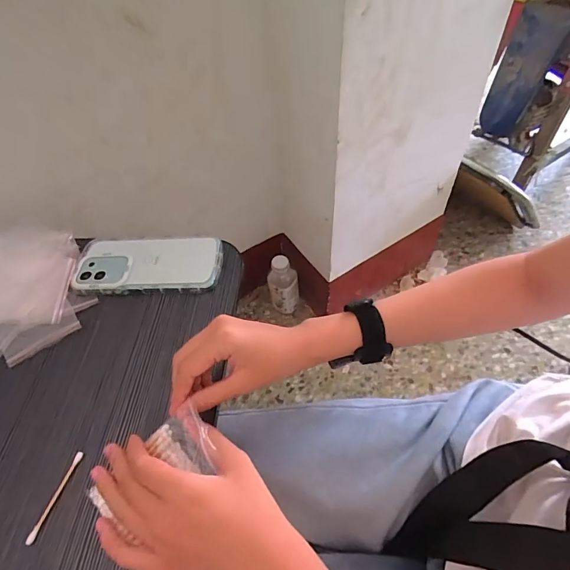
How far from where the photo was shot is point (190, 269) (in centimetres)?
44.0

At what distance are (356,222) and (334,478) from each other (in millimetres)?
500

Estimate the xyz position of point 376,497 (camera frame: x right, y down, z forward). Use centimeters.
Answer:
(8.2, 19.0, 34.7)

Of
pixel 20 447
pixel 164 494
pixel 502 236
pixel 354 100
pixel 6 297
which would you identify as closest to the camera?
pixel 164 494

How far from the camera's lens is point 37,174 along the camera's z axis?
56.8 cm

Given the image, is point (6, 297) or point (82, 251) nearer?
point (6, 297)

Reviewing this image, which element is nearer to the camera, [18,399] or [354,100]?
[18,399]

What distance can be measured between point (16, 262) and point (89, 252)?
0.077 metres

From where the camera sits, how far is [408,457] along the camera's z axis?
35.8cm

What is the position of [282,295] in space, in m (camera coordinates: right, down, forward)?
(-0.006, 0.024, 0.895)

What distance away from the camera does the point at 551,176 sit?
1.231 metres

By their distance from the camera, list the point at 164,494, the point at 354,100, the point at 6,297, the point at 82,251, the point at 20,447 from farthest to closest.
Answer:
the point at 354,100, the point at 82,251, the point at 6,297, the point at 20,447, the point at 164,494

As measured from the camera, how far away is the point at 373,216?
76.4 cm

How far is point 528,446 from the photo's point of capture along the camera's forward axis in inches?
11.85

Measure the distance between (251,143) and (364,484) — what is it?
0.561m

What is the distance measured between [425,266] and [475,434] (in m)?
0.724

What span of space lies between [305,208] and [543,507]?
624 millimetres

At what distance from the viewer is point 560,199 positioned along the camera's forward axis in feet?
3.791

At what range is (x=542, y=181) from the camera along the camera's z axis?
1.226 m

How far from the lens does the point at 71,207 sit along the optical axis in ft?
2.036

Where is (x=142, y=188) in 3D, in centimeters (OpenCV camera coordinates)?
(-24.7, -16.7, 67.1)

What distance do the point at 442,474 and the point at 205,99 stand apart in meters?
0.598

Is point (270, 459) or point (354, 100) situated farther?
point (354, 100)
